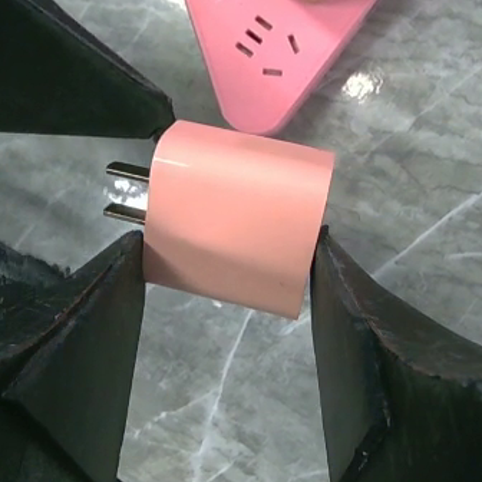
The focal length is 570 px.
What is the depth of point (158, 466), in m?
0.259
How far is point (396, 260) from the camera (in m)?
0.235
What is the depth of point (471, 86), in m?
0.230
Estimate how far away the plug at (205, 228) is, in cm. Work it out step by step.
Physical span: about 4.2 cm
Opposite edges: (190, 292), (230, 130)
Apparent span = sqrt((230 - 190)^2 + (292 - 130)^2) = 167 px
Depth = focal length * physical span / apparent span = 570 * 4.2 / 167 = 14.3 cm
